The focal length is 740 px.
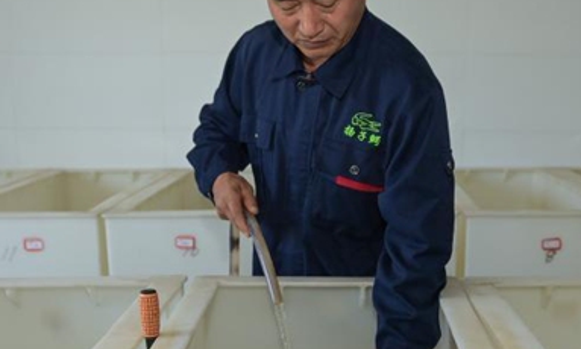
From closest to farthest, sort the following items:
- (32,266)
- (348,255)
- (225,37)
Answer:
(348,255), (32,266), (225,37)

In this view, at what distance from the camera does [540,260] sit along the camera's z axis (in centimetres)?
186

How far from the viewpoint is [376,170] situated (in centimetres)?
125

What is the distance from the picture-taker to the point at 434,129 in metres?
1.17

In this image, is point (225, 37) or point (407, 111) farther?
point (225, 37)

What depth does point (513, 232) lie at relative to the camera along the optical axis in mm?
1867

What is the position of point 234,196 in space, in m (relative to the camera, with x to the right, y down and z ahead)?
(-0.10, 0.04, 1.33)

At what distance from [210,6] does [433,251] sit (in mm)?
1909

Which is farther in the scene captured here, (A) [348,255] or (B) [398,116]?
(A) [348,255]

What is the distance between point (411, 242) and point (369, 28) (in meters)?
0.39

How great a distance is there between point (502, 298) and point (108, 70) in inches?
80.3

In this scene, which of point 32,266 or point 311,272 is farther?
point 32,266

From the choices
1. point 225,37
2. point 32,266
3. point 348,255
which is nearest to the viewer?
point 348,255

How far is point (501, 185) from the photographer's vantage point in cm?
269

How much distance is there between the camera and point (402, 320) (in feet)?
3.48

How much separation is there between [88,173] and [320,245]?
5.43 feet

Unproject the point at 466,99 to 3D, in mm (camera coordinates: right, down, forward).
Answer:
(657, -278, 2763)

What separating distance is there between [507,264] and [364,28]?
891 millimetres

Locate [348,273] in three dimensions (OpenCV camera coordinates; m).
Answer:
(0.11, 0.19, 1.41)

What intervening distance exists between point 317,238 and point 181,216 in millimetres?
626

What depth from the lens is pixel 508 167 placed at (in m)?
2.73

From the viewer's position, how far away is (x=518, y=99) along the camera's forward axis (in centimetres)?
276

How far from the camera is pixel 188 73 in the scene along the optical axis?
2828 millimetres
